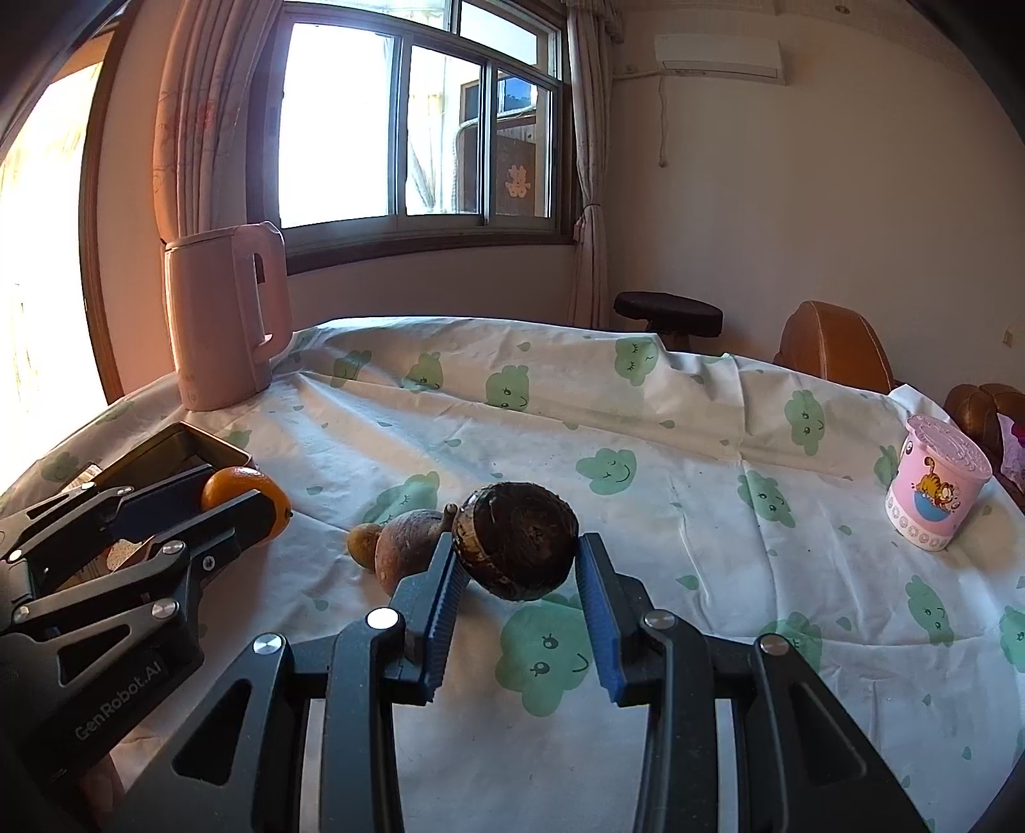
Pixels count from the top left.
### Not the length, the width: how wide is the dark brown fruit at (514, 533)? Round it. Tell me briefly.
I'd say 4 centimeters.

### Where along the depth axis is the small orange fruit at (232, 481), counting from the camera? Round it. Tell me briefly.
It's roughly 12 centimeters from the lens.

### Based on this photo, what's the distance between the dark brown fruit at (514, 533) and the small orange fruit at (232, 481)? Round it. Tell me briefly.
Estimated: 11 centimeters.

